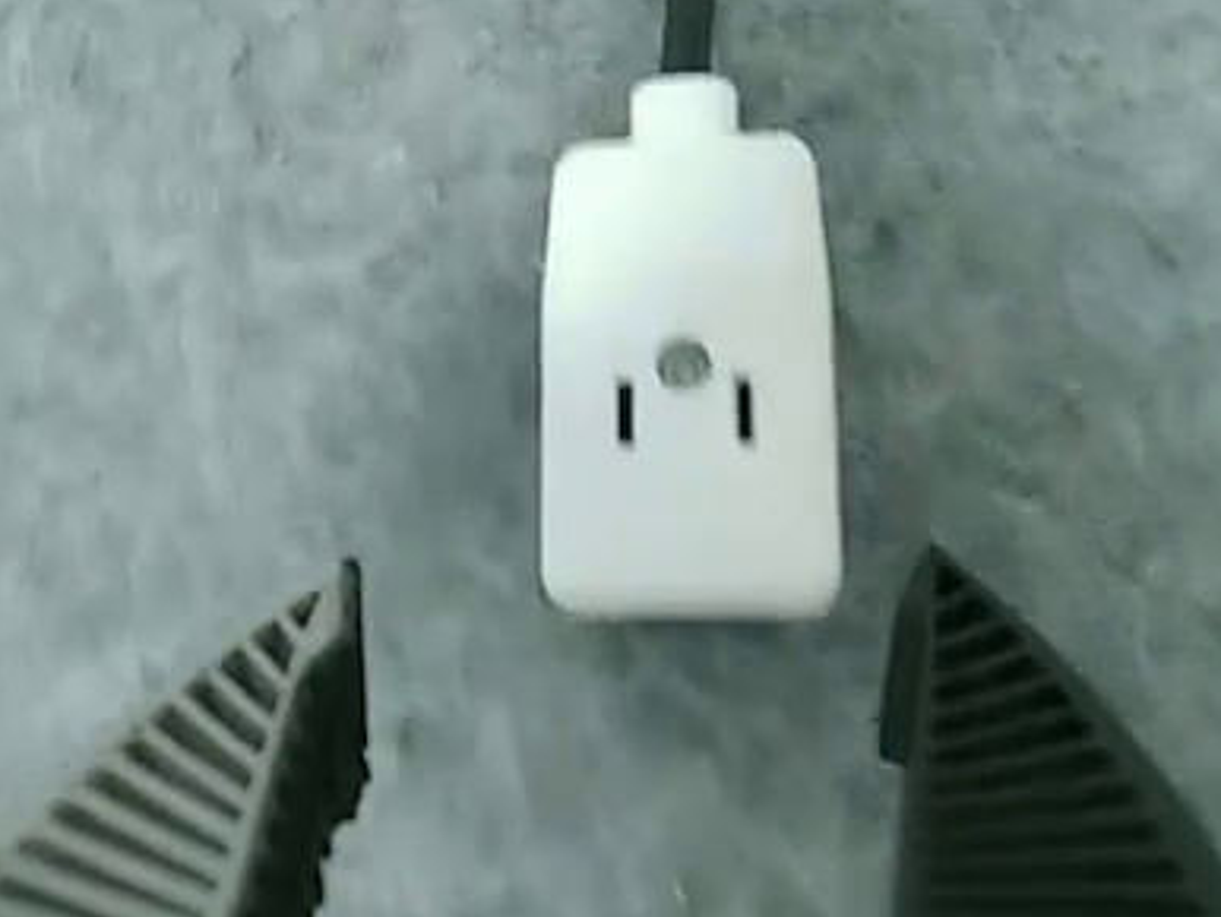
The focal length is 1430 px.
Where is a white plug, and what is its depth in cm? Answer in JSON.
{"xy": [691, 444], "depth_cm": 14.2}
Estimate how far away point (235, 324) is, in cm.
17.4
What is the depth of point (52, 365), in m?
0.177
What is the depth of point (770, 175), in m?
0.146
